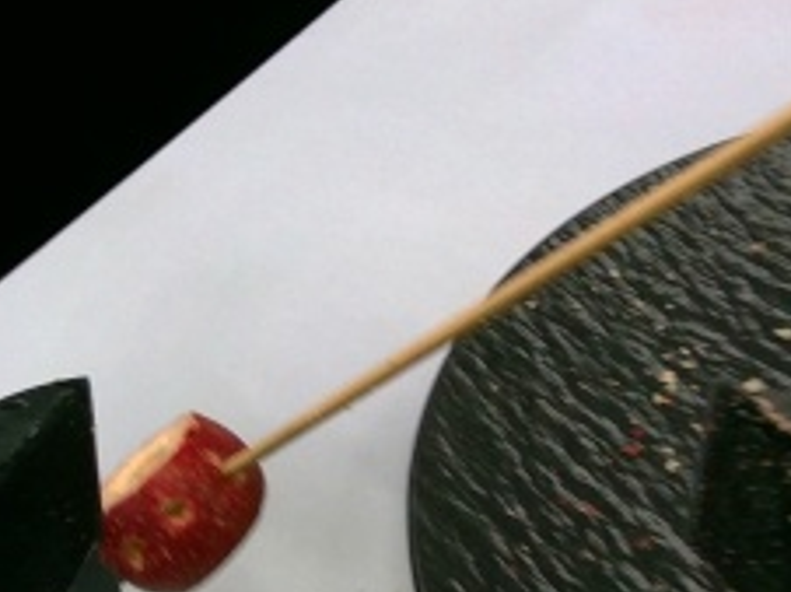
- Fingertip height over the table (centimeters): 9
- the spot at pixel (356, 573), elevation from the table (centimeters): 0
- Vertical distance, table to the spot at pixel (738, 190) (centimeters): 2
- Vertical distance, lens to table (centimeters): 17
